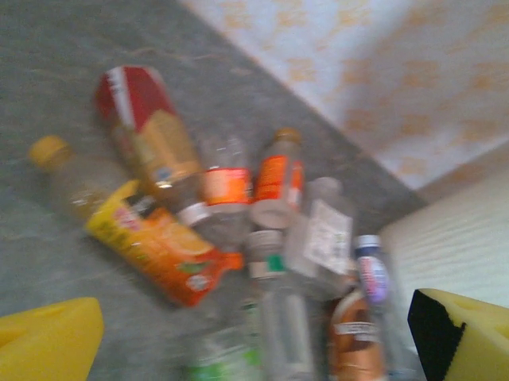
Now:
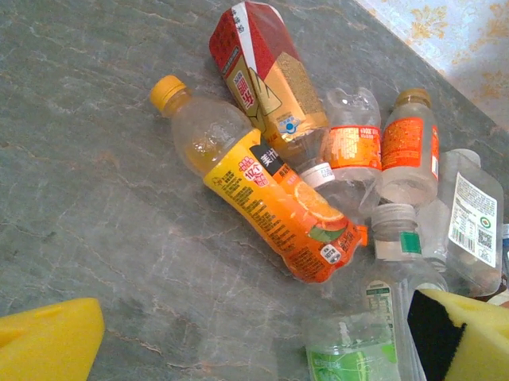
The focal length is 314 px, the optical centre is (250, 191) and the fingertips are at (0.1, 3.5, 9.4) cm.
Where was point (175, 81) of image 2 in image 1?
[54, 141]
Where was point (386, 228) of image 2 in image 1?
[255, 252]
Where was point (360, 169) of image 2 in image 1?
[230, 205]
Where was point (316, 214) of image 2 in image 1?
[185, 250]
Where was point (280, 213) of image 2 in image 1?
[153, 253]
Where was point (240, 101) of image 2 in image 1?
[122, 152]
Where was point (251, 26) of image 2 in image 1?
[127, 88]
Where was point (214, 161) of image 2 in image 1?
[91, 212]
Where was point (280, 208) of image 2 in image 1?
[153, 248]
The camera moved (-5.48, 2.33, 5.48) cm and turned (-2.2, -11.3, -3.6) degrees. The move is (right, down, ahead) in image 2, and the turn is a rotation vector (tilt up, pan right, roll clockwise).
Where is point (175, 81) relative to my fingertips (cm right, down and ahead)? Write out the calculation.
Match in image 1: (54, 141)
Lens distortion: small
Corrected for the turn = (54, 141) rotated by (2.2, 11.3, 3.6) degrees = (134, 124)
Shift in y = 124 − 81 = 43 px
Pixels from centre = 124 − 191 = -67 px
Depth = (focal length × move down − pixels from centre × move ahead) ÷ shift = (314 × 2.33 − (-67) × 5.48) ÷ 43 = (731.62 − (-367.16)) ÷ 43 = 1098.78 ÷ 43 = 25.6 cm
Right of the camera = (x − centre x) × depth ÷ focal length = (175 − 250) × 25.6 ÷ 314 = -6.1 cm
Down from the camera = (y − centre y) × depth ÷ focal length = (81 − 191) × 25.6 ÷ 314 = -9.0 cm
Offset = (right, down, depth) − fingertips = (-6.1, -9.0, 25.6) − (0.1, 3.5, 9.4) = (-6.2, -12.5, 16.2) cm
Would the fingertips close on that exact spot? no
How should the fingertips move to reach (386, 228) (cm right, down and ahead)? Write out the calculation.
Match in image 1: (255, 252)
Lens distortion: small
Corrected for the turn = (255, 252) rotated by (2.2, 11.3, 3.6) degrees = (314, 243)
Shift in x = 314 − 386 = -72 px
Pixels from centre = 314 − 250 = 64 px
Depth = (focal length × move right − pixels from centre × move ahead) ÷ shift = (314 × (-5.48) − 64 × 5.48) ÷ (-72) = (-1720.72 − 350.72) ÷ (-72) = -2071.44 ÷ (-72) = 28.8 cm
Right of the camera = (x − centre x) × depth ÷ focal length = (386 − 250) × 28.8 ÷ 314 = 12.5 cm
Down from the camera = (y − centre y) × depth ÷ focal length = (228 − 191) × 28.8 ÷ 314 = 3.4 cm
Offset = (right, down, depth) − fingertips = (12.5, 3.4, 28.8) − (0.1, 3.5, 9.4) = (12.4, -0.1, 19.4) cm
Would the fingertips close on that exact spot? no
